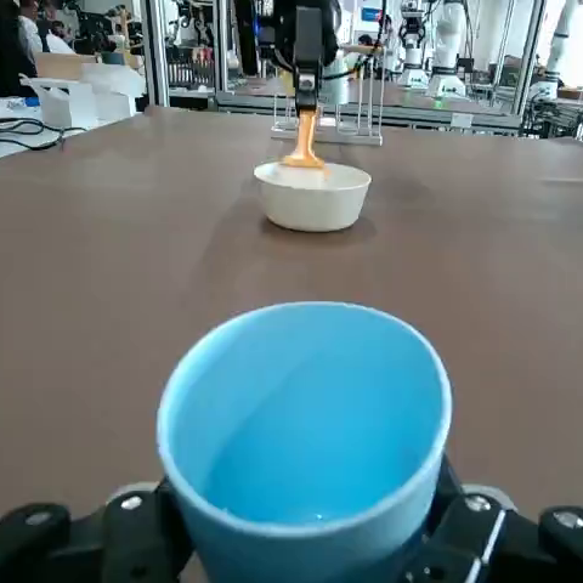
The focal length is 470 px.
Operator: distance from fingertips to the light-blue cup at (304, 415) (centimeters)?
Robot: 1.4 cm
